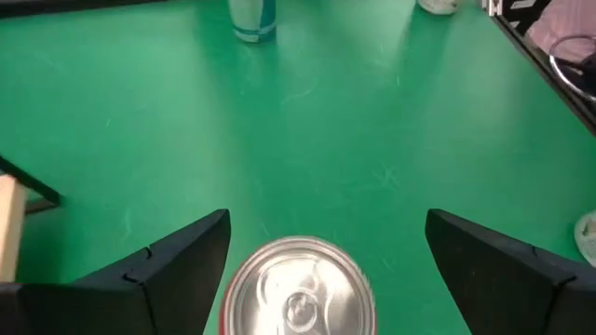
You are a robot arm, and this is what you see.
### Of the point at x=297, y=75 and the point at x=245, y=225, which lies nearer to the camera?
point at x=245, y=225

### Depth to the point at x=371, y=35, please. In meters, please. A rough figure will do. Digits only.
0.37

### How far back is the point at x=418, y=292 relative to the point at x=182, y=292, as seen by the camera, in meters? A rough figure will do. Digits only.
0.15

### Estimate the distance that separates the point at x=371, y=35 and the point at x=418, y=292. In meters, please. A rough figure will do. Digits only.
0.30

### What's the 3D distance the point at x=245, y=225 to the point at x=59, y=140, in meters? A rough figure will do. Digits only.
0.19

